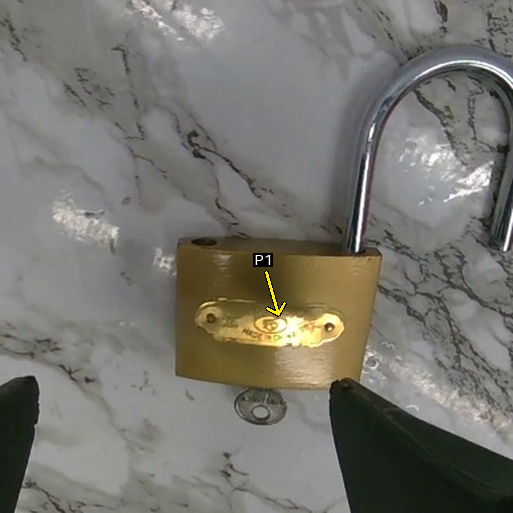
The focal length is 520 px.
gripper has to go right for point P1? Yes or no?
Yes

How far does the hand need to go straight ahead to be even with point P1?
~30 mm

